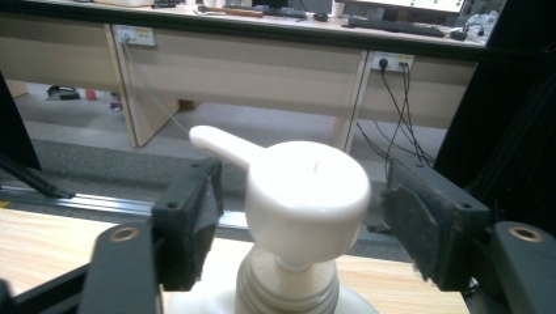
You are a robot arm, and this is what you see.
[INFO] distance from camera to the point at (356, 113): 1.42 m
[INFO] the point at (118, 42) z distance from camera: 1.35 m
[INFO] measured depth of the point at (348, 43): 0.83 m
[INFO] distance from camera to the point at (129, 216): 1.22 m
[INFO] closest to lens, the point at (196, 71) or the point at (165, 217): The point at (165, 217)
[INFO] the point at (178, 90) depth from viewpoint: 1.46 m
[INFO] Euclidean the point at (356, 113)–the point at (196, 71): 0.82 m
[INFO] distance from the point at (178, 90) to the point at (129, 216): 0.66 m
